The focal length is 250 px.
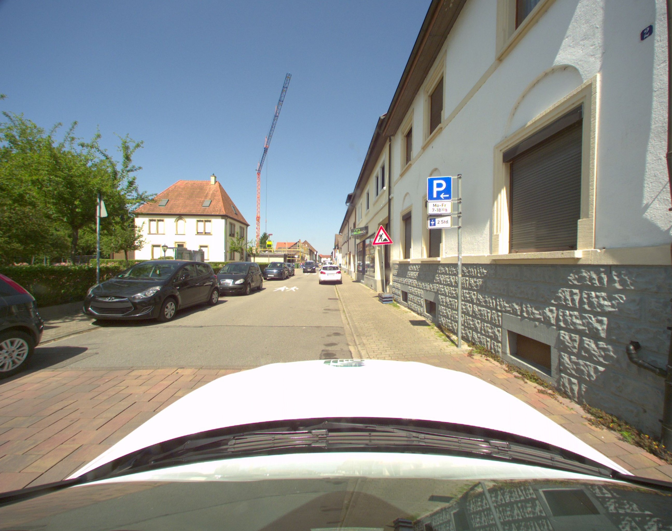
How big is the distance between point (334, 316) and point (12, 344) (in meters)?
5.94

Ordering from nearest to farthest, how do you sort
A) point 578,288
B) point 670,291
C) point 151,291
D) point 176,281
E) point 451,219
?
point 670,291
point 578,288
point 451,219
point 151,291
point 176,281

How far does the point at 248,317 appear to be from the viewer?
704 centimetres

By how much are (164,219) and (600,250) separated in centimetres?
4140

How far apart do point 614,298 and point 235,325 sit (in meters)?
6.49

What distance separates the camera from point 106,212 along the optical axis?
24.7 feet

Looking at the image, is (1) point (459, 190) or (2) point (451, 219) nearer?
(1) point (459, 190)

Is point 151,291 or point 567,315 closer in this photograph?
point 567,315

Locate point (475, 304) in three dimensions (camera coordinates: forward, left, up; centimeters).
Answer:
(440, -237, -70)

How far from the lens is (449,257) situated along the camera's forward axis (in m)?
5.30

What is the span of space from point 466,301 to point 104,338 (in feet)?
23.7

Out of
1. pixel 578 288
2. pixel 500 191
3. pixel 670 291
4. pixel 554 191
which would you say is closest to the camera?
pixel 670 291

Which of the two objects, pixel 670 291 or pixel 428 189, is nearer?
pixel 670 291

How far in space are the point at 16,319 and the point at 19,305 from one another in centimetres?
19

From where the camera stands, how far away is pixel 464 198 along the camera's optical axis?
16.0ft

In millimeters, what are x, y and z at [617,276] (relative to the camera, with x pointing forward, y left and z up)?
(2253, -2484, -106)

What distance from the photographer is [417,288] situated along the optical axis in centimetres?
735

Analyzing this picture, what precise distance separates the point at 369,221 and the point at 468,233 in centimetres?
1144

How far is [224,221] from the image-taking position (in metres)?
34.5

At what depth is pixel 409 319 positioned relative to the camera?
6609 millimetres

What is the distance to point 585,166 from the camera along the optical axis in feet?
8.47

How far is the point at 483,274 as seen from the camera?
421 cm

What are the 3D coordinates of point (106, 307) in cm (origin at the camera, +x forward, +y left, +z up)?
(568, 529, -98)
